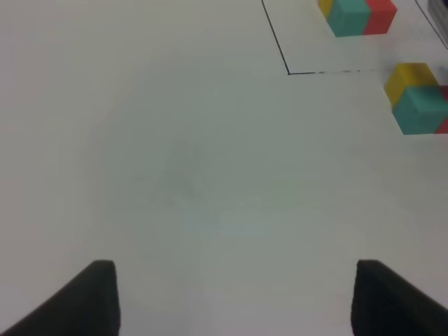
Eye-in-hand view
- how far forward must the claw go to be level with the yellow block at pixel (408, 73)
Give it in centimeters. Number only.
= 39.1
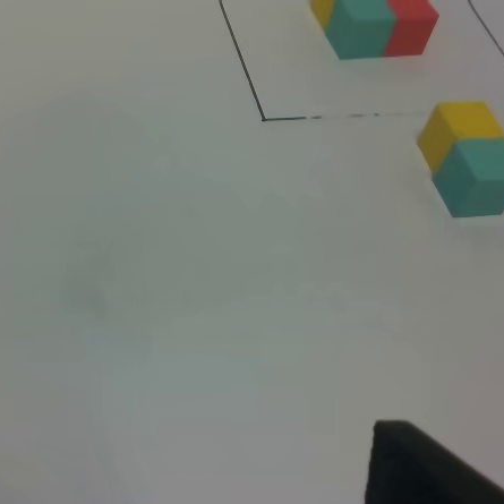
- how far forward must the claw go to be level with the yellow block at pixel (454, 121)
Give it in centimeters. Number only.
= 38.9
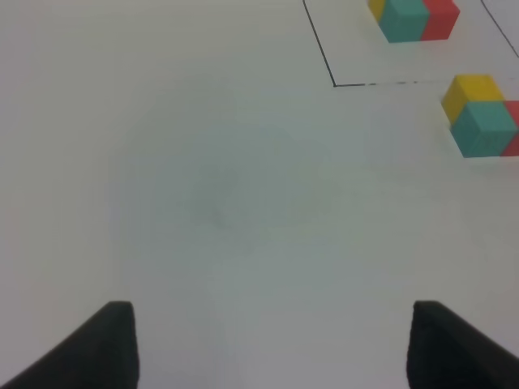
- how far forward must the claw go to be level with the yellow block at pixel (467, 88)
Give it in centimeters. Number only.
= 38.9
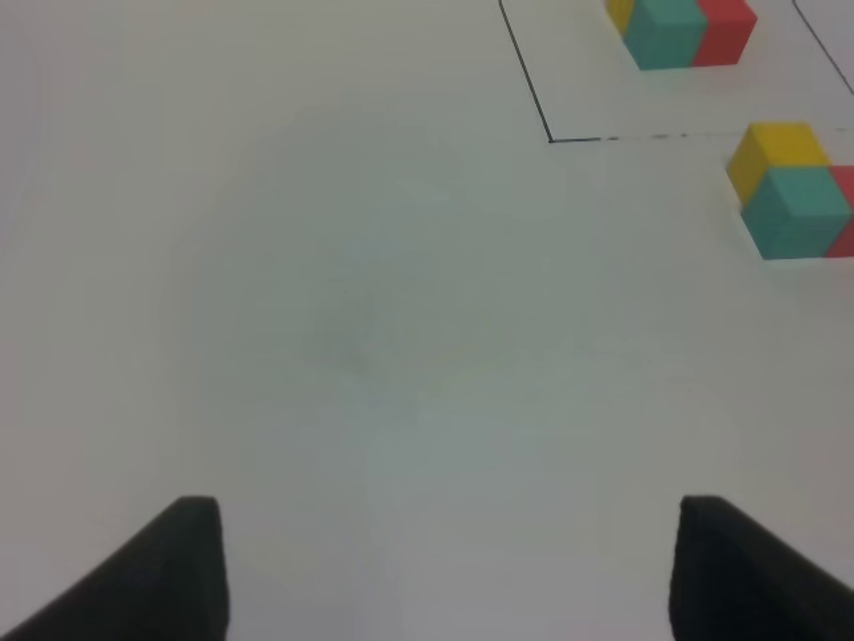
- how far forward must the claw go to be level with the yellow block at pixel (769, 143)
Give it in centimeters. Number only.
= 39.1
